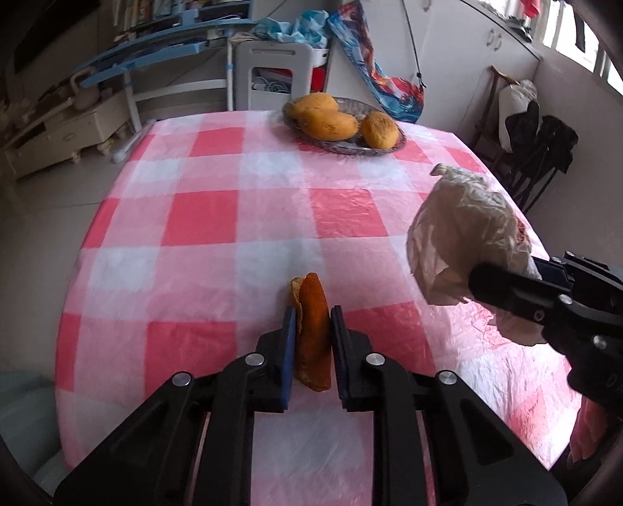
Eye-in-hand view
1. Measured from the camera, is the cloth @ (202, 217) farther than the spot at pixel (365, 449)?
Yes
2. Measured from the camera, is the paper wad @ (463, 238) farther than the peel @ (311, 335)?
No
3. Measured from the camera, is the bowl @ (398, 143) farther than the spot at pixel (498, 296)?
Yes
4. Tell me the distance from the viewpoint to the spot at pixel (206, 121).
About 24.5 cm from the camera.
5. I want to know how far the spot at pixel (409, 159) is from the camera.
Somewhere near 25.3 cm.
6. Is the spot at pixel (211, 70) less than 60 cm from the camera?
No
